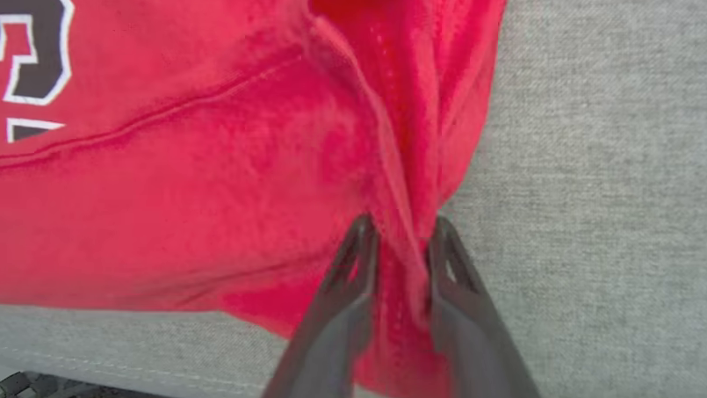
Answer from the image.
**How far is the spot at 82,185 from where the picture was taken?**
Roughly 14.6cm.

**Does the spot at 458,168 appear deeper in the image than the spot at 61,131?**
No.

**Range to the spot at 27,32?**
Roughly 15.2cm.

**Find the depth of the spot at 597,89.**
Roughly 10.4cm.

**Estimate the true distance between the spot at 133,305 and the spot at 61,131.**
Roughly 6.2cm.

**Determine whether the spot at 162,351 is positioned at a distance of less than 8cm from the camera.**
No.

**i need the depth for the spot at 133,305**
Roughly 14.8cm.

